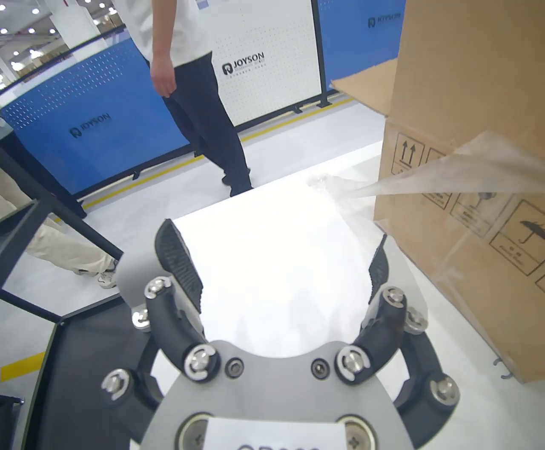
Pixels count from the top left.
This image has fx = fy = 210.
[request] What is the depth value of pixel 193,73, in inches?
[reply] 31.2 in
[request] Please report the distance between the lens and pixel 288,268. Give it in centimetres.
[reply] 30.1 cm
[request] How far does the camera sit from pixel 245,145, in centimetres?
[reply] 206.4 cm
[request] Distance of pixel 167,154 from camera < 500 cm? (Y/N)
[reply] Y
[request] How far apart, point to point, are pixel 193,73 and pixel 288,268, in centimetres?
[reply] 91.0 cm
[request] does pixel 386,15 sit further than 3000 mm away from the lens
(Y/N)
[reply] N
